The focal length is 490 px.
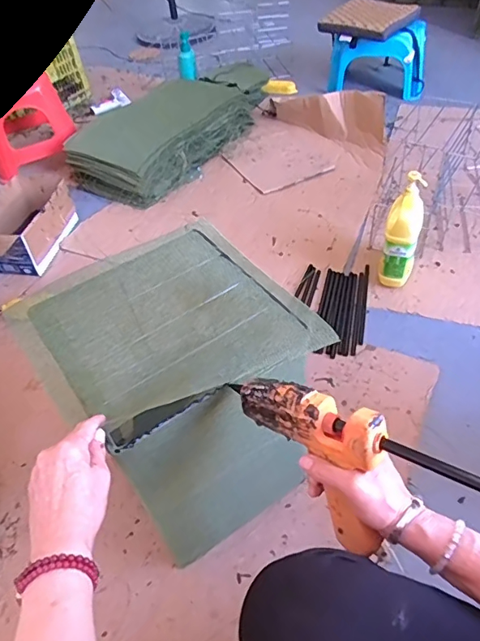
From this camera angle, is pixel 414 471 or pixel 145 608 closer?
pixel 145 608

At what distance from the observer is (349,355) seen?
3.517ft

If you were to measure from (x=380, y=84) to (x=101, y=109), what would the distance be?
115.9 cm

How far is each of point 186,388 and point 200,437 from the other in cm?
9.1

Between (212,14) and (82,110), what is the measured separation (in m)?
0.907

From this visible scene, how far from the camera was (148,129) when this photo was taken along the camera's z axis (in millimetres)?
1713

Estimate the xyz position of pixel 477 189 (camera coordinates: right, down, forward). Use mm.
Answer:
(673, -372, 1384)

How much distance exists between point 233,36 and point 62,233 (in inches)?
52.79

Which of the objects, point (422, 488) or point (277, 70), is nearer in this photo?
point (422, 488)

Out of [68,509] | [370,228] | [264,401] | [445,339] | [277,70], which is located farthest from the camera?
[277,70]

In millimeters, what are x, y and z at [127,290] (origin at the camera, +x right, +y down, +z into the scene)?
(-154, -42, 668)

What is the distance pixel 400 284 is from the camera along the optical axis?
1170 millimetres

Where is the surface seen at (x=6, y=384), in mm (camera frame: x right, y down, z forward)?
(-532, 145, 1109)

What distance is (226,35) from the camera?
226.7 cm

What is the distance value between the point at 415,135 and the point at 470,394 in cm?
99.1

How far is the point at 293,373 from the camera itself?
61.9 cm

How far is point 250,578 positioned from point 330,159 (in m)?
1.274

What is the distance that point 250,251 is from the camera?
1335 mm

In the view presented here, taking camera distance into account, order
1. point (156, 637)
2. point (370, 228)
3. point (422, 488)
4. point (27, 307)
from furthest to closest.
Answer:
point (370, 228), point (422, 488), point (156, 637), point (27, 307)

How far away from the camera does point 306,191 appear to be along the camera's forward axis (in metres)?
1.501

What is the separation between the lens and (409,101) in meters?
1.777

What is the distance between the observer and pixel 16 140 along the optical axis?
1.875 m

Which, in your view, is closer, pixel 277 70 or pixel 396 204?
pixel 396 204
